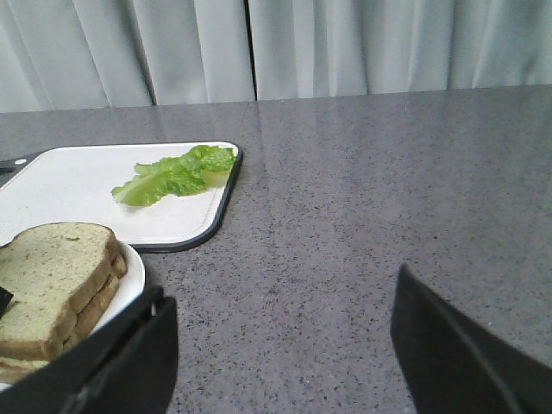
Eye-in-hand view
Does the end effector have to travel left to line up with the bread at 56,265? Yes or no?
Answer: yes
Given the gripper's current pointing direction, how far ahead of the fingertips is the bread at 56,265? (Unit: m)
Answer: approximately 0.213 m
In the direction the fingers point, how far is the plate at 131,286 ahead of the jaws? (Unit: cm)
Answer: approximately 21.8 cm
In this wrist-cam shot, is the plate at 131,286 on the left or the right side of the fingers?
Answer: left
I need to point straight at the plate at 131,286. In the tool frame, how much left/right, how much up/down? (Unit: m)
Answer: 0.127 m left, 0.130 m down
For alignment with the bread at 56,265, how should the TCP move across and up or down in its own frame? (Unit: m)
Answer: 0.184 m left, 0.106 m down
